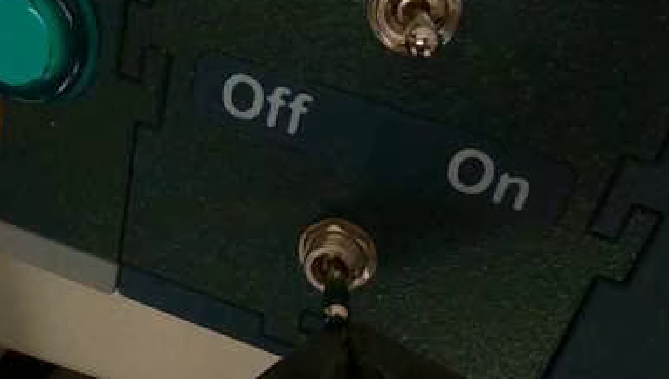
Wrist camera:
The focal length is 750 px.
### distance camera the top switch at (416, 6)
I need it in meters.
Approx. 0.130 meters

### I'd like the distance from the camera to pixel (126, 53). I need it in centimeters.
Approx. 14.9 centimeters

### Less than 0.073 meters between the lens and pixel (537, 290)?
No

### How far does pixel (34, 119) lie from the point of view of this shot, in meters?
Approx. 0.161 meters

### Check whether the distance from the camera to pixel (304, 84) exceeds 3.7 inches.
Yes

